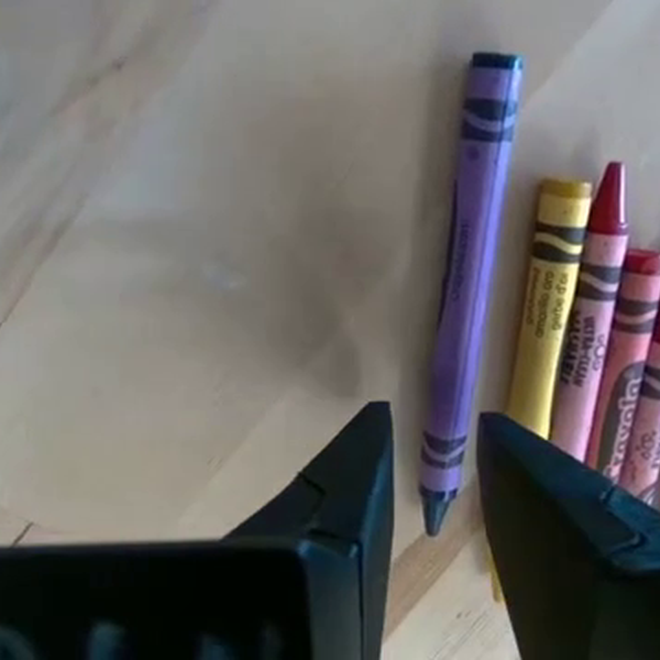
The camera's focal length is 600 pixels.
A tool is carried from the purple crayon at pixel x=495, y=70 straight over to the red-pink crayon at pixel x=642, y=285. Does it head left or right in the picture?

right

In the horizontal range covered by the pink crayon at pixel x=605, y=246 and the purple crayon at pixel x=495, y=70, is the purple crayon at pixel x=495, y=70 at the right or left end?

left

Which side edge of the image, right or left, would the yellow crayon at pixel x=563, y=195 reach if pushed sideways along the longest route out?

left

